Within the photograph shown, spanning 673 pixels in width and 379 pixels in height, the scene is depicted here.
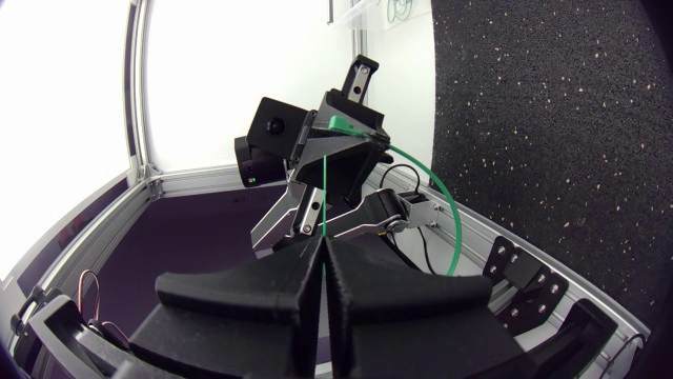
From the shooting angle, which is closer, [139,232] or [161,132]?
[161,132]

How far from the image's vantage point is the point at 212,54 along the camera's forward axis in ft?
2.021

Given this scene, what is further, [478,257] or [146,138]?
[146,138]

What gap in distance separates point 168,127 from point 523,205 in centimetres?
91.2

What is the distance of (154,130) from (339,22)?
2.114 ft

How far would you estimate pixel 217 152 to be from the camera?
71.1 cm

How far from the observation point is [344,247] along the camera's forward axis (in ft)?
0.278

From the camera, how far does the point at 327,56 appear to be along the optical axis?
2.386 ft

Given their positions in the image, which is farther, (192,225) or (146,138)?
(192,225)

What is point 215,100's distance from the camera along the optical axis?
2.176 feet

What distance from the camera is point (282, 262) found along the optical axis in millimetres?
65

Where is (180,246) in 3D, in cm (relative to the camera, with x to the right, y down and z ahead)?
(-140.4, 66.5, 192.0)

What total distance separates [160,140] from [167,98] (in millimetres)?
139

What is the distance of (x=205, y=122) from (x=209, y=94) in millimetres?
91

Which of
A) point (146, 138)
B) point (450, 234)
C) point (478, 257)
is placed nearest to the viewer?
point (478, 257)

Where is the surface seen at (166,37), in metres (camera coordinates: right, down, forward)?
(-0.516, -0.452, 0.543)

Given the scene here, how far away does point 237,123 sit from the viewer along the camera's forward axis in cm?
70.7

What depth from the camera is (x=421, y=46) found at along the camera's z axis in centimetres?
46.8

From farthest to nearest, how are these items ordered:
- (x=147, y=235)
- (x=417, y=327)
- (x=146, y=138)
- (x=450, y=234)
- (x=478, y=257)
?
(x=147, y=235) > (x=146, y=138) > (x=450, y=234) > (x=478, y=257) > (x=417, y=327)

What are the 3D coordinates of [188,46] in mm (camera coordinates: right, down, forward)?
(-436, -413, 581)

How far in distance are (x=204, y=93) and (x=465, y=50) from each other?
0.706m

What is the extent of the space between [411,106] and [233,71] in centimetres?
53.4

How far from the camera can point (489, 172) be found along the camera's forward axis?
1.125ft
